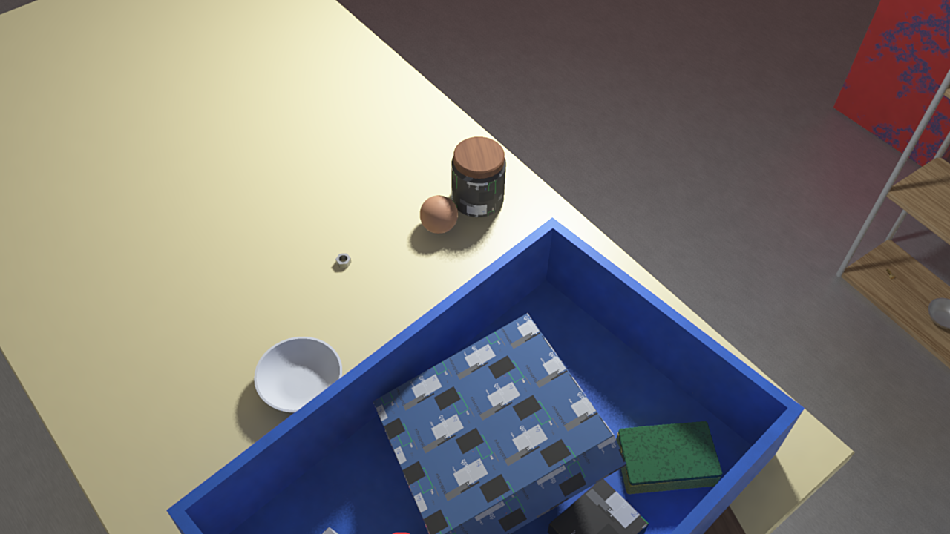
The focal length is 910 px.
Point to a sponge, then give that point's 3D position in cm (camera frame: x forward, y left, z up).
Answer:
[669, 457], at (110.2, -23.6, -23.2)

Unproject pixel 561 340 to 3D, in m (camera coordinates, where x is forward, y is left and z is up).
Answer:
(1.242, -0.118, -0.100)

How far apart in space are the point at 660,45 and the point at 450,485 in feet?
7.363

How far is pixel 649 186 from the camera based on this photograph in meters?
2.545

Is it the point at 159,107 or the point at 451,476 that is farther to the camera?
the point at 159,107

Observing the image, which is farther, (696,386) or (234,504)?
(696,386)

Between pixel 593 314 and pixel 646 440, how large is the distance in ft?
0.693

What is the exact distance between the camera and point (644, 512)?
3.588ft

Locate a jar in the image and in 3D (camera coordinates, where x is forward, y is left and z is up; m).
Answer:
(478, 176), at (1.304, -0.005, 0.129)

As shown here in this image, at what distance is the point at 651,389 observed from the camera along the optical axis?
1.197 meters

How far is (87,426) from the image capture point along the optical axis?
1153 mm

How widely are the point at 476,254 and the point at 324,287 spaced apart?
22.6cm

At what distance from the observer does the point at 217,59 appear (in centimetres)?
158.7

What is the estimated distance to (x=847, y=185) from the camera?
2.561 m

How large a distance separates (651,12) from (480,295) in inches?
83.98

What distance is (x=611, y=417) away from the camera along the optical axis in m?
1.170

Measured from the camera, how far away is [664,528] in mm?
1082

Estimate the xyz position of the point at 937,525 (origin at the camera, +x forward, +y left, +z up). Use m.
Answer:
(1.956, -0.996, -0.557)

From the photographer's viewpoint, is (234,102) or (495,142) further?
(234,102)
